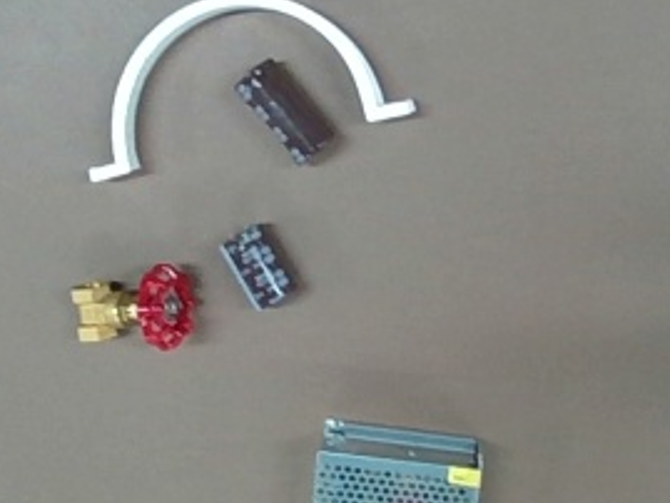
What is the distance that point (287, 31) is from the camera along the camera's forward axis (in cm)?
58.3

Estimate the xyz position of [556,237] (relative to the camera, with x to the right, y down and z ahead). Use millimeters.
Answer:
(136, -9, 586)

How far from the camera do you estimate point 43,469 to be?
651 millimetres

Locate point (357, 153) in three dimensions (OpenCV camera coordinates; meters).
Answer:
(0.014, -0.061, 0.591)

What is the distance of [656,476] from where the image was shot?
1.982 feet

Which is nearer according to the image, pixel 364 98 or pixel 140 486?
pixel 364 98

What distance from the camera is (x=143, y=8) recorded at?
0.590m

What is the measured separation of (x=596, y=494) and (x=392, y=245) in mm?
204

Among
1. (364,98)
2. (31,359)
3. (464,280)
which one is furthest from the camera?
(31,359)

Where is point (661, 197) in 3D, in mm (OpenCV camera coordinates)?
(197, -33, 575)

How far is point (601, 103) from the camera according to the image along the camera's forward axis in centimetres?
56.9

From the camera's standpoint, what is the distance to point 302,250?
605 millimetres

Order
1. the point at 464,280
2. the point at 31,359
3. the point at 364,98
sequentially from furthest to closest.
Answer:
the point at 31,359 → the point at 464,280 → the point at 364,98

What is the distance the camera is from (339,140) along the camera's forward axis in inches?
23.25

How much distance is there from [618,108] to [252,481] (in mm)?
330

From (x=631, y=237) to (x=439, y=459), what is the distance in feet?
0.584

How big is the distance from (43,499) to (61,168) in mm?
222

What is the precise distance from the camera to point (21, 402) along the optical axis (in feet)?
2.115

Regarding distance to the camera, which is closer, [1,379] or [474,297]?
[474,297]

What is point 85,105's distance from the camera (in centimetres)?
60.5

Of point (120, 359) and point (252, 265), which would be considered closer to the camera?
point (252, 265)

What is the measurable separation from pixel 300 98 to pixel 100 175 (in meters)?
0.129

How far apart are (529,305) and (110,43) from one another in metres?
0.305
